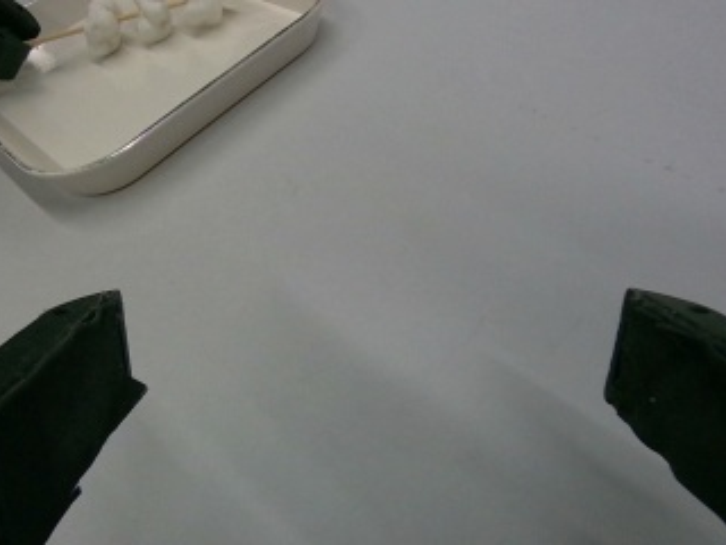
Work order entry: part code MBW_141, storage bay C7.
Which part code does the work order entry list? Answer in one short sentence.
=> The part code listed is MBW_141.
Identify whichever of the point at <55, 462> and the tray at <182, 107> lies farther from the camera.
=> The tray at <182, 107>.
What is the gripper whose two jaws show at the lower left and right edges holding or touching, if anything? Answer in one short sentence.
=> It is holding nothing, as its jaws are open and empty.
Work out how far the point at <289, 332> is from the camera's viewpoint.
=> Roughly 0.138 m.
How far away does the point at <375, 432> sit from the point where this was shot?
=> Roughly 0.120 m.
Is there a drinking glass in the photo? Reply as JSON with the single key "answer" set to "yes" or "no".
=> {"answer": "no"}
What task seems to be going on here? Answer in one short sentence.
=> Soft white pieces seem to be getting threaded onto a thin wooden stick.
